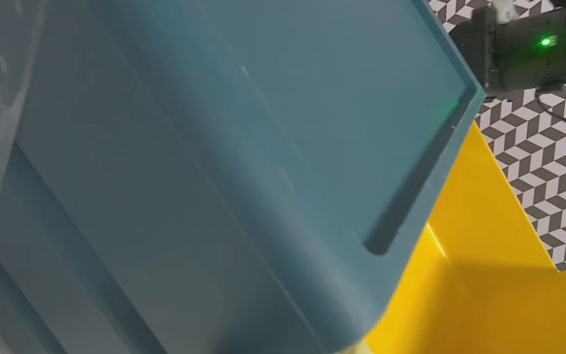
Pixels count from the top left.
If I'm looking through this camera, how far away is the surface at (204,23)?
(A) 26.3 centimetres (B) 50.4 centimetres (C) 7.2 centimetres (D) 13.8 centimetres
(C) 7.2 centimetres
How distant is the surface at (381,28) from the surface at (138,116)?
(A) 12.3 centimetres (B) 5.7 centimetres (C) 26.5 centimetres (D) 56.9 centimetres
(A) 12.3 centimetres
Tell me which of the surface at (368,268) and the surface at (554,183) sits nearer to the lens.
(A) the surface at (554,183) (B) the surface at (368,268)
(B) the surface at (368,268)
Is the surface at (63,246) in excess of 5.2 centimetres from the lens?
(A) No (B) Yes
(B) Yes
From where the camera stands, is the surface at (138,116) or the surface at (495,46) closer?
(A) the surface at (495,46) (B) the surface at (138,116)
(B) the surface at (138,116)
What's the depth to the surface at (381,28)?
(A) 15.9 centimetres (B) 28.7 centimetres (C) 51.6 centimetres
(A) 15.9 centimetres
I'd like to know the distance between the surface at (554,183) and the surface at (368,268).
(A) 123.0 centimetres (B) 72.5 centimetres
(B) 72.5 centimetres
